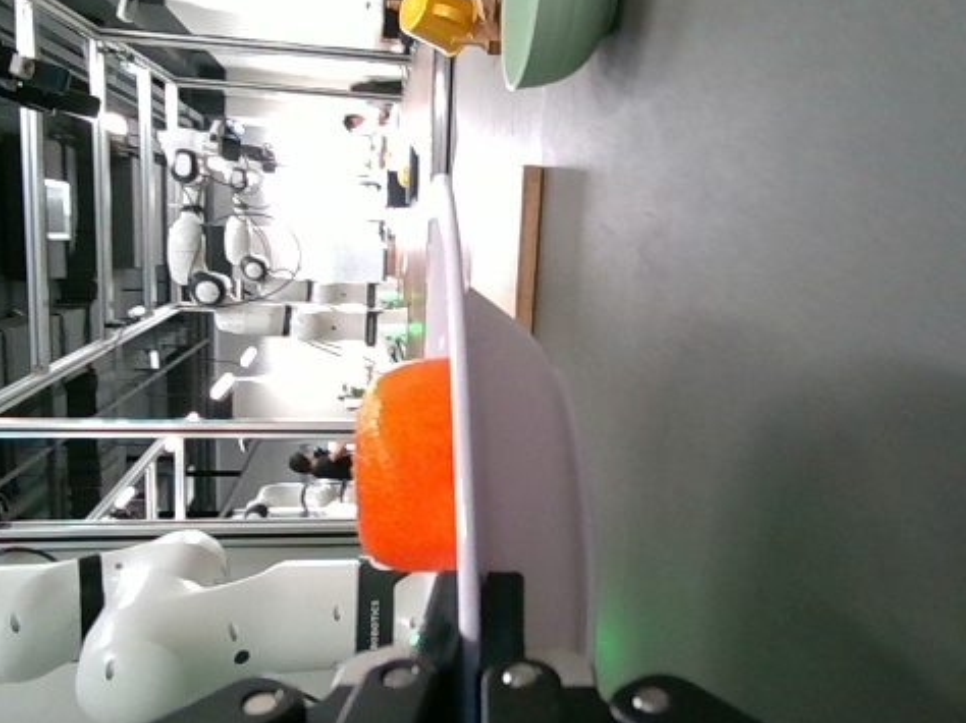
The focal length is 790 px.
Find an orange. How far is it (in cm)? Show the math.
Location: (402, 420)
Opposite edges: (399, 366), (408, 570)
Size in the image = √((408 - 399)² + (570 - 366)²) = 204 px
Real size ≈ 5.7 cm
Depth = focal length · real size / size in the image = 790 · 5.7 / 204 = 22.1 cm
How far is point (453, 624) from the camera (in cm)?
13.8
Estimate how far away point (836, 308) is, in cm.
24.6
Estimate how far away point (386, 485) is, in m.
0.212
